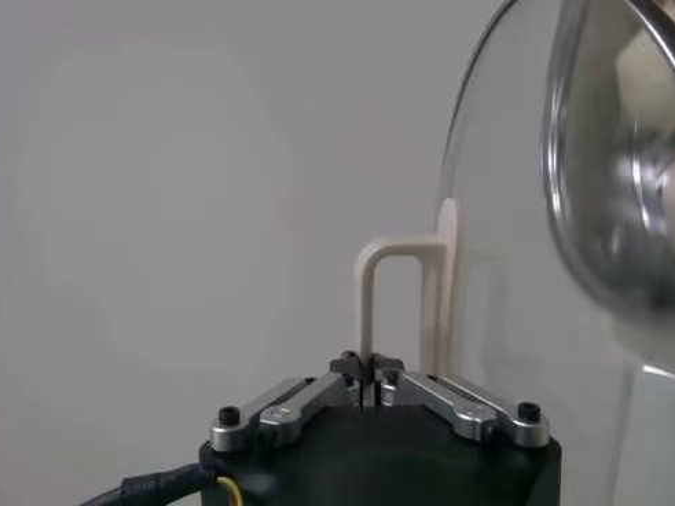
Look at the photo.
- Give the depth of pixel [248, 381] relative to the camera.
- 58.4 centimetres.
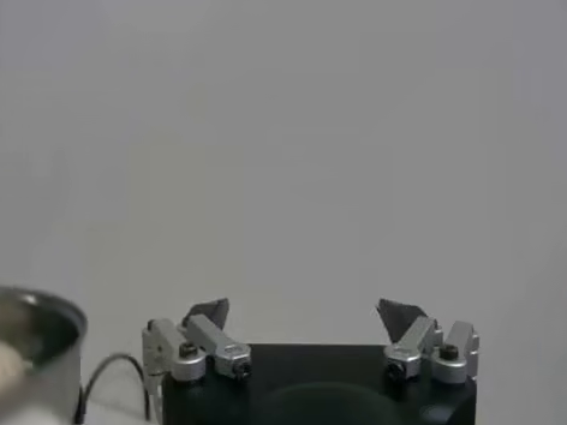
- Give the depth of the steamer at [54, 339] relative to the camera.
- 35.4 centimetres.
